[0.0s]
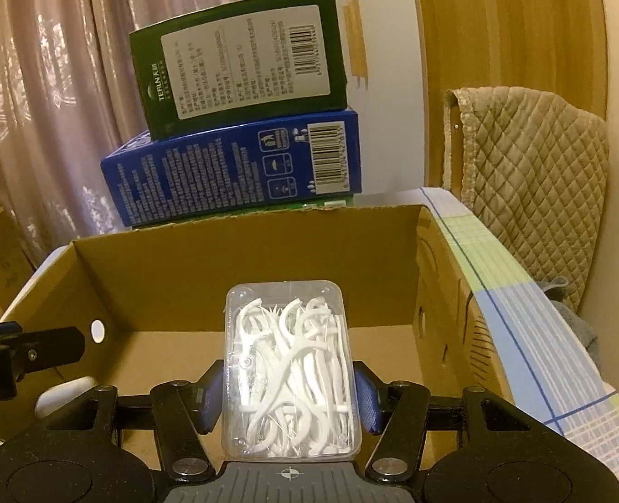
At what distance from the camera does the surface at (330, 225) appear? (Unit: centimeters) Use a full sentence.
In this image, the depth of the surface at (330, 225) is roughly 26.7 centimeters.
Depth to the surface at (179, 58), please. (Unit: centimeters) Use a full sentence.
Relative to the camera, the surface at (179, 58) sits at a depth of 27.6 centimeters.
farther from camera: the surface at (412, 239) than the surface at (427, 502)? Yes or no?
Yes
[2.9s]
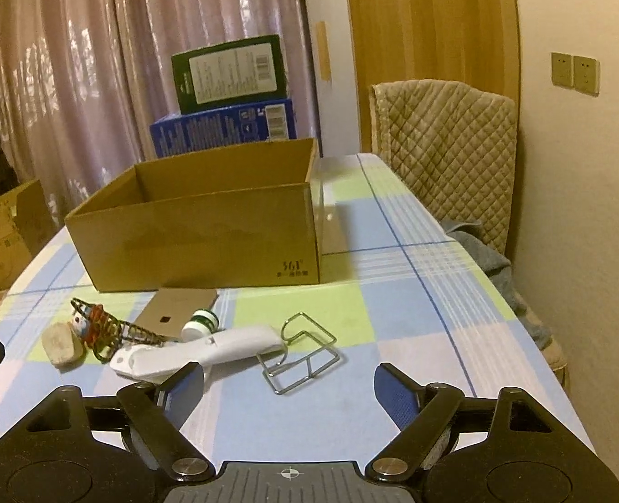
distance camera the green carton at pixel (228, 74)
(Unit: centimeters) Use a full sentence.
The green carton at pixel (228, 74) appears at a camera distance of 55.4 centimeters.
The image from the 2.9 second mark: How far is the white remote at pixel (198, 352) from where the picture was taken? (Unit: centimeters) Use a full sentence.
The depth at the white remote at pixel (198, 352) is 29.1 centimeters.
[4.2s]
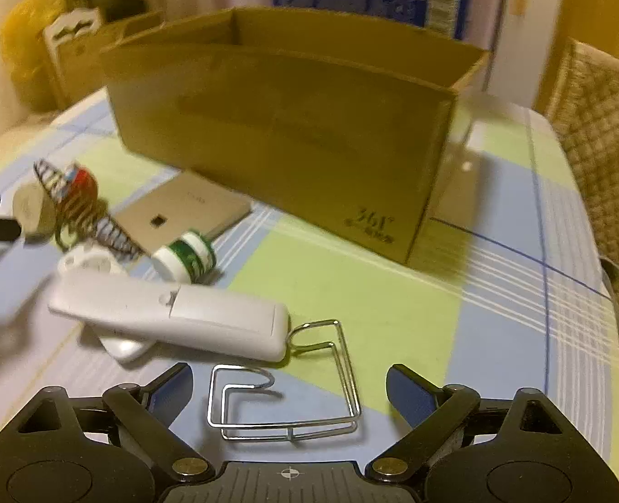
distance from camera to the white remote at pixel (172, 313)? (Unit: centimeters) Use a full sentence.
The range from the camera to the white remote at pixel (172, 313) is 16.9 centimeters.
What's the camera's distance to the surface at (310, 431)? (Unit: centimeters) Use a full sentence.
Relative to the camera, the surface at (310, 431) sits at a depth of 15.6 centimeters.
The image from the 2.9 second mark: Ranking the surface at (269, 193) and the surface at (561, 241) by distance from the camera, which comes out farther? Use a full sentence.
Measured from the camera, the farther of the surface at (269, 193) and the surface at (561, 241) is the surface at (561, 241).
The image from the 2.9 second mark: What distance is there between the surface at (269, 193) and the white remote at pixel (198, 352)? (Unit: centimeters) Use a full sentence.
The segment joining the surface at (269, 193) and the white remote at pixel (198, 352) has a length of 17.3 centimeters.
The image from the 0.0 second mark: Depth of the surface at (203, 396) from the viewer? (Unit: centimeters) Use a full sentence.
The surface at (203, 396) has a depth from the camera of 9.5 centimeters.
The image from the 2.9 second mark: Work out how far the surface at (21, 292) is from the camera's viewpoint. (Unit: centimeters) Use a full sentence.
The surface at (21, 292) is at a depth of 46.9 centimeters.
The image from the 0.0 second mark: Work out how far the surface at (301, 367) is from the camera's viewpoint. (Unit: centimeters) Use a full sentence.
The surface at (301, 367) sits 12.3 centimeters from the camera.
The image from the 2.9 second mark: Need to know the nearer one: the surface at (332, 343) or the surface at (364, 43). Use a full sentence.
Of the surface at (332, 343) and the surface at (364, 43), nearest the camera position is the surface at (332, 343).
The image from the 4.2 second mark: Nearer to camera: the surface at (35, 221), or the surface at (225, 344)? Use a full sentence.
In the comparison between the surface at (35, 221) and the surface at (225, 344), the closer to the camera is the surface at (225, 344).
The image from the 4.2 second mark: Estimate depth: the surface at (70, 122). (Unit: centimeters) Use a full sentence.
Relative to the camera, the surface at (70, 122) sits at a depth of 42.9 centimeters.
